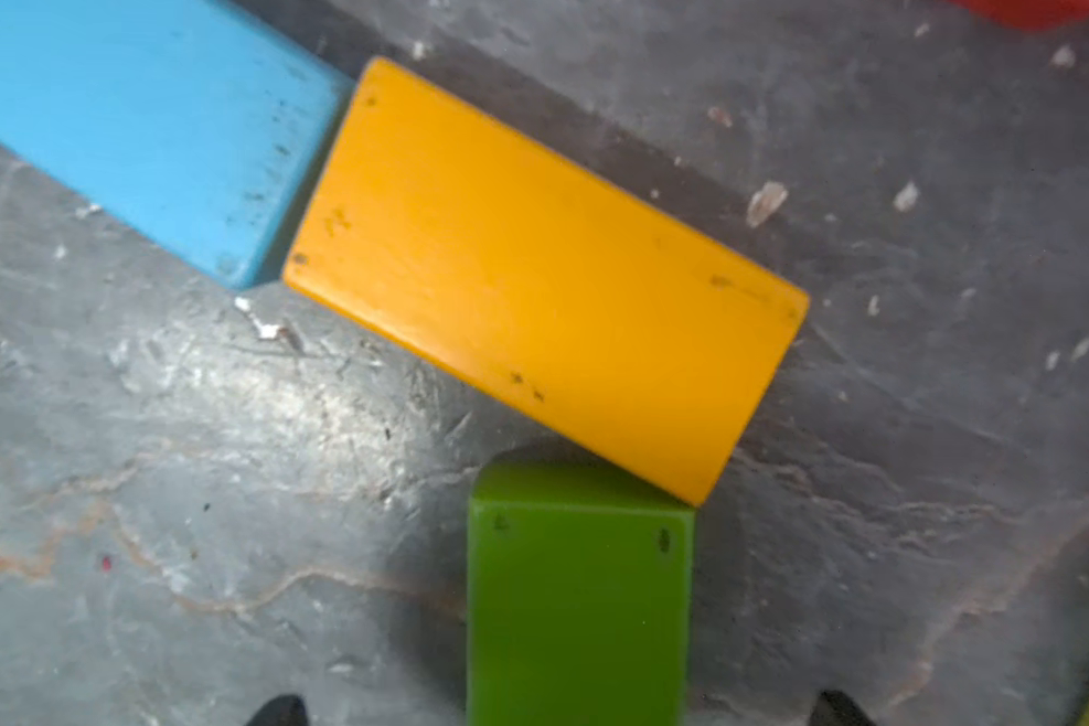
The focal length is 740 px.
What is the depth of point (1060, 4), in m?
0.086
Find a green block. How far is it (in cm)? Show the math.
Position in the image: (576, 534)
Endpoints: (468, 691), (682, 703)
Span in the image = √((682 - 468)² + (703 - 691)²) = 214 px
True span ≈ 2.8 cm
Distance from the camera = focal length × true span / span in the image = 740 × 2.8 / 214 = 9.7 cm
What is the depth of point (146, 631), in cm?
12.0
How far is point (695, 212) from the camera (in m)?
0.105
